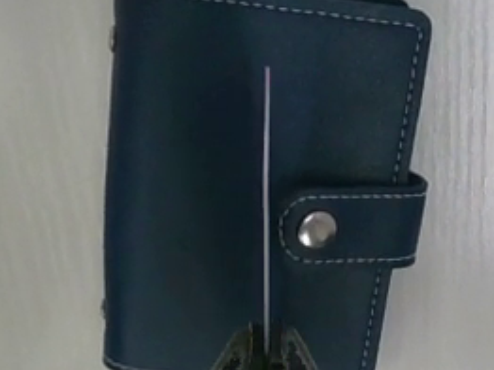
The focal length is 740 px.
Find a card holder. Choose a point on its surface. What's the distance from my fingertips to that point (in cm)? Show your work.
Where the fingertips would meet: at (267, 344), depth ≈ 14.9 cm
Card holder: at (197, 44), depth ≈ 17.4 cm
Ahead = object depth - fingertip depth = 17.4 - 14.9 = 2.5 cm
Right of the fingertips ≈ -1.7 cm
Down from the fingertips ≈ -6.7 cm
Straight-line distance = sqrt(ahead^2 + right^2 + down^2) = sqrt(2.5^2 + (-1.7)^2 + (-6.7)^2) = 7.4 cm
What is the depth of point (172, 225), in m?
0.188
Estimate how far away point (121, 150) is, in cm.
18.6
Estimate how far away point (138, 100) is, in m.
0.180
